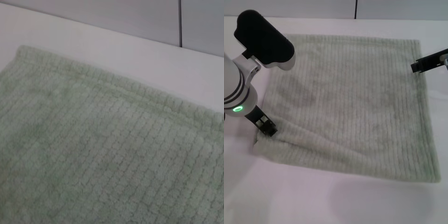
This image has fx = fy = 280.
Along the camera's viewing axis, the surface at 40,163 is 11 inches out.
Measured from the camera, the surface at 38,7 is 17 inches away.
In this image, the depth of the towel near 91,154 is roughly 11 inches.
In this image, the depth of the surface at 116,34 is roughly 14 inches.
